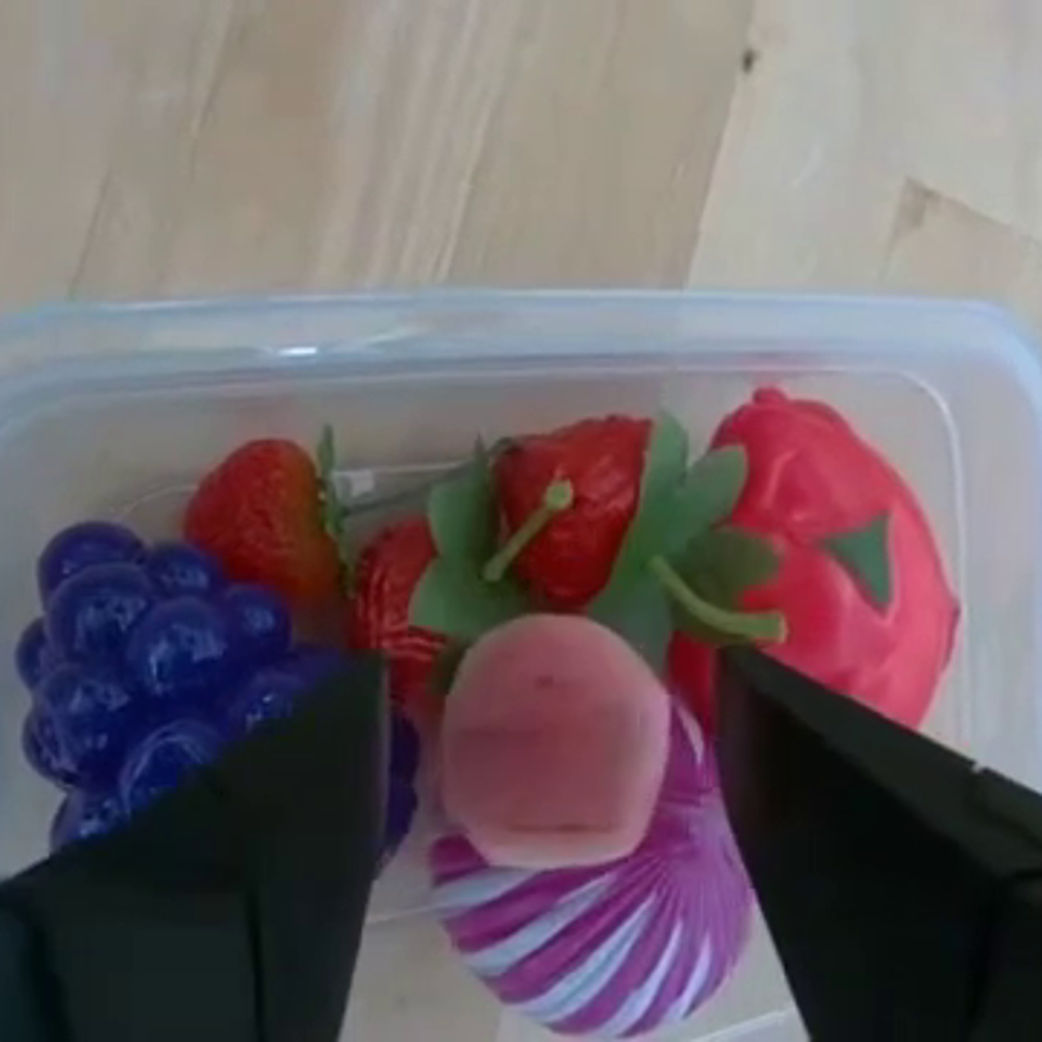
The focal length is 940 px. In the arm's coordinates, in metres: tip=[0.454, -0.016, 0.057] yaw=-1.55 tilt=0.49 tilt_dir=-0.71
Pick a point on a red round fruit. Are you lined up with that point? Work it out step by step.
Red round fruit: pixel (835, 565)
Going straight down, the gripper lands at: (530, 678)
Gap right in the picture ≈ 0.053 m
Gap up in the picture ≈ 0.013 m
Picture right, in the arm's axes = (cos(yaw), sin(yaw)) = (cos(-1.55), sin(-1.55)) = (0.021, -1.000)
Picture up, in the arm's axes = (-sin(yaw), cos(yaw)) = (1.000, 0.021)
Move = gap right * picture right + gap up * picture up = 0.053 * (0.021, -1.000) + 0.013 * (1.000, 0.021) = (0.014, -0.053) m
Target = tip + move = (0.454, -0.016) + (0.014, -0.053) = (0.468, -0.069) m
Distance to move = sqrt(0.014^2 + (-0.053)^2) = 0.055 m
Lined up (within 0.02 m)? 0.055 >= 0.02, so no
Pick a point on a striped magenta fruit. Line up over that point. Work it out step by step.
Striped magenta fruit: pixel (586, 913)
Going straight down, the gripper lands at: (530, 678)
Gap right in the picture ≈ 0.012 m
Gap up in the picture ≈ -0.033 m
Picture right, in the arm's axes = (cos(yaw), sin(yaw)) = (cos(-1.55), sin(-1.55)) = (0.021, -1.000)
Picture up, in the arm's axes = (-sin(yaw), cos(yaw)) = (1.000, 0.021)
Move = gap right * picture right + gap up * picture up = 0.012 * (0.021, -1.000) + (-0.033) * (1.000, 0.021) = (-0.033, -0.013) m
Target = tip + move = (0.454, -0.016) + (-0.033, -0.013) = (0.421, -0.029) m
Distance to move = sqrt((-0.033)^2 + (-0.013)^2) = 0.035 m
Lined up already (within 0.02 m)? 0.035 >= 0.02, so no
